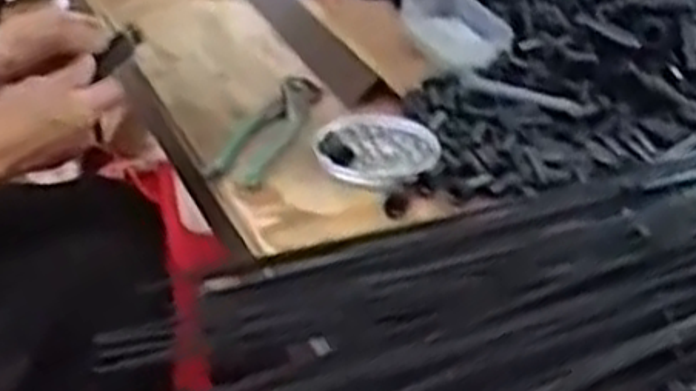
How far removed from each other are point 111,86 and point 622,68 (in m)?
0.40

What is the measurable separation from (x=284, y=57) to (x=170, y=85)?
0.11 m

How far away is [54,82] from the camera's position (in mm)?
815

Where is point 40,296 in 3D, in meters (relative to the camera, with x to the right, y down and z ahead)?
(-0.231, 0.076, 0.819)

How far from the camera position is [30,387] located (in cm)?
78.3

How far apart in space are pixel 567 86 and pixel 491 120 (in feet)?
0.27

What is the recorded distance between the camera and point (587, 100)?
2.718ft

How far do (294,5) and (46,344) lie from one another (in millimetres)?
396

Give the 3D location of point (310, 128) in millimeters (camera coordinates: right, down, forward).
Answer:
(-29, -51, 815)

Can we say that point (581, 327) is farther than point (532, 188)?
No

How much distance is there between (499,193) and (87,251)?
32.4cm

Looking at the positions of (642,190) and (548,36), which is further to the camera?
(548,36)

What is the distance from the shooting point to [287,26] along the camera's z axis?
0.98 metres

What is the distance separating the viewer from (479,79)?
33.79 inches

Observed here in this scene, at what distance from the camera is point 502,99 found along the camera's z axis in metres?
0.84

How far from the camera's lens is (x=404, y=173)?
29.80 inches

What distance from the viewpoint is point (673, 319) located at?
58.9 cm

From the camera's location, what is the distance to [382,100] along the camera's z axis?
0.85 m

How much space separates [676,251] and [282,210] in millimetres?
262

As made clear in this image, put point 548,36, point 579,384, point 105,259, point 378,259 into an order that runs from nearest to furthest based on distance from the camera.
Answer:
point 579,384 < point 378,259 < point 105,259 < point 548,36

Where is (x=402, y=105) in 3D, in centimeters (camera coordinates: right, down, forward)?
(4.3, -7.1, 84.6)

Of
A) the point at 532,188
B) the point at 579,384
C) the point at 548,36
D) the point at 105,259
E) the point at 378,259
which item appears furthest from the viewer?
the point at 548,36
